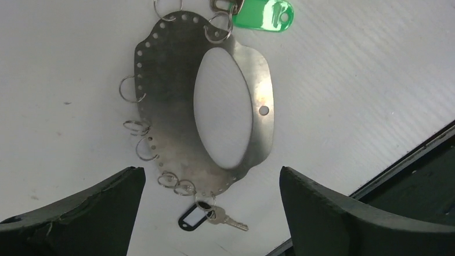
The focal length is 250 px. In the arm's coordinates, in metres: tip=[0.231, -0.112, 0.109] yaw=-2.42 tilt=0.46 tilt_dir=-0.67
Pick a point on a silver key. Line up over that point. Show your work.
Silver key: pixel (220, 217)
Spot straight below the gripper: (220, 121)
Error right in the picture ≈ 0.001 m
Error up in the picture ≈ -0.115 m
Picture right, in the arm's axes = (cos(yaw), sin(yaw)) = (cos(-2.42), sin(-2.42)) = (-0.751, -0.661)
Picture up, in the arm's axes = (-sin(yaw), cos(yaw)) = (0.661, -0.751)
Move = error right × picture right + error up × picture up = 0.001 × (-0.751, -0.661) + (-0.115) × (0.661, -0.751) = (-0.077, 0.086) m
New position = tip + move = (0.231, -0.112) + (-0.077, 0.086) = (0.154, -0.026) m
Distance to move = √((-0.077)² + 0.086²) = 0.115 m
Lined up before moving (within 0.02 m)? 0.115 ≥ 0.02, so no
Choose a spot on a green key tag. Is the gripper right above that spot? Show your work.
Green key tag: pixel (264, 14)
Spot straight below the gripper: (220, 121)
Error right in the picture ≈ 0.032 m
Error up in the picture ≈ 0.088 m
Picture right, in the arm's axes = (cos(yaw), sin(yaw)) = (cos(-2.42), sin(-2.42)) = (-0.751, -0.661)
Picture up, in the arm's axes = (-sin(yaw), cos(yaw)) = (0.661, -0.751)
Move = error right × picture right + error up × picture up = 0.032 × (-0.751, -0.661) + 0.088 × (0.661, -0.751) = (0.034, -0.087) m
New position = tip + move = (0.231, -0.112) + (0.034, -0.087) = (0.265, -0.199) m
Distance to move = √(0.034² + (-0.087)²) = 0.093 m
Lined up (within 0.02 m)? 0.093 ≥ 0.02, so no
